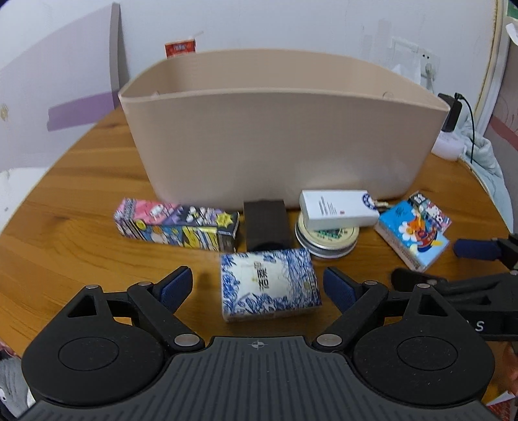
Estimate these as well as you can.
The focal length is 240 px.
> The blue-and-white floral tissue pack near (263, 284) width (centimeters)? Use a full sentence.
Edge to edge, the blue-and-white floral tissue pack near (263, 284) spans 6.3 cm.
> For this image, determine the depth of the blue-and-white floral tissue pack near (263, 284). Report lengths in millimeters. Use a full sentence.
In camera coordinates, the blue-and-white floral tissue pack near (263, 284) has a depth of 151 mm.
